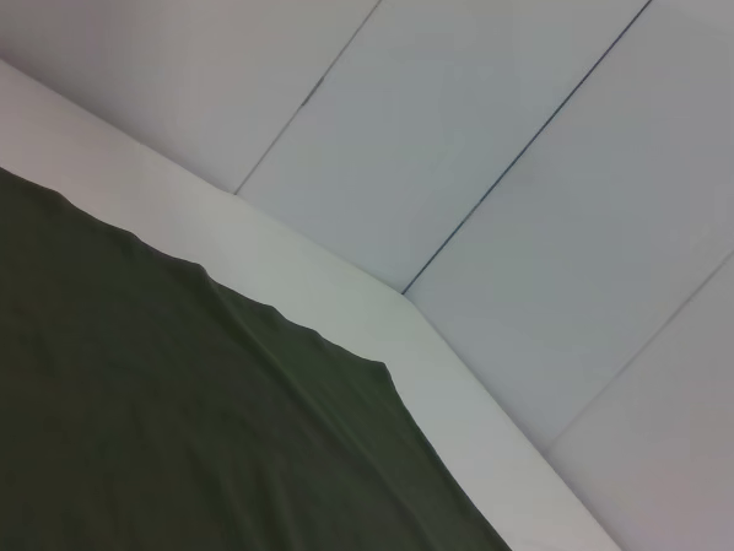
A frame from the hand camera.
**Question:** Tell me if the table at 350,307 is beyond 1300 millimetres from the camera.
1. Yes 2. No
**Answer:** 2.

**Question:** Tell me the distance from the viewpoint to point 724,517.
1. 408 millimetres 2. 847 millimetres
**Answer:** 2.

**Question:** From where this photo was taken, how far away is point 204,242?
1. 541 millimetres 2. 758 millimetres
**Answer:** 2.

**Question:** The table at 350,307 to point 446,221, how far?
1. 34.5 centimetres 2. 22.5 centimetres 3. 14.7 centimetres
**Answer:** 1.

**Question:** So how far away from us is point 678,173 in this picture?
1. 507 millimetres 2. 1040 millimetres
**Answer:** 2.

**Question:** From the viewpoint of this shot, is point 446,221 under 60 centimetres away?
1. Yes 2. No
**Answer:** 2.

